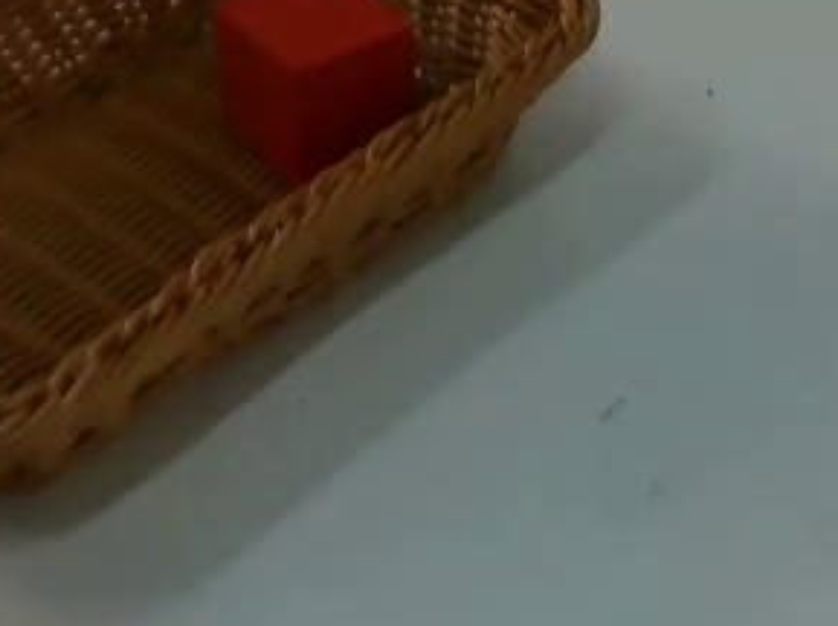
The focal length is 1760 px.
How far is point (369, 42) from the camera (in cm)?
58.3
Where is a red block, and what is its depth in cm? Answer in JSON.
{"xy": [317, 56], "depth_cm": 57.6}
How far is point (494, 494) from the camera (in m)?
0.54
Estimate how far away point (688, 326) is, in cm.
58.9
